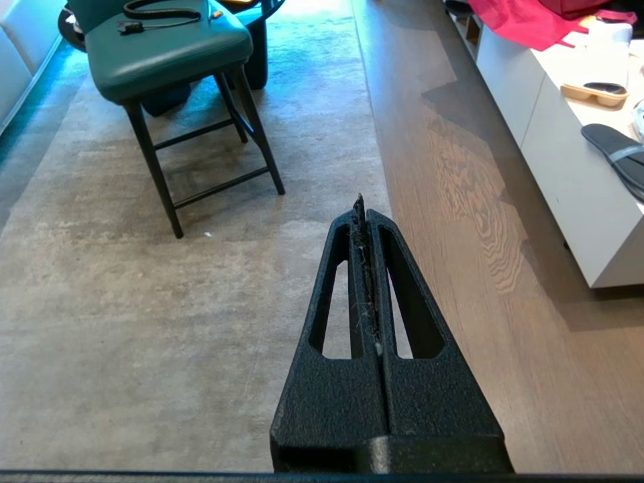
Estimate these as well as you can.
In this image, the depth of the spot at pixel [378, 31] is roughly 233 cm.
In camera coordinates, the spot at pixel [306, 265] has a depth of 141 cm.
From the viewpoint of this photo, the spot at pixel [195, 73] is 115 cm away.
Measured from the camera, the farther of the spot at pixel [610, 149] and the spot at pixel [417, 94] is the spot at pixel [417, 94].
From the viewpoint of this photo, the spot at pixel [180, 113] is 203 cm away.
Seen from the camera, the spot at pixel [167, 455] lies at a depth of 109 cm.
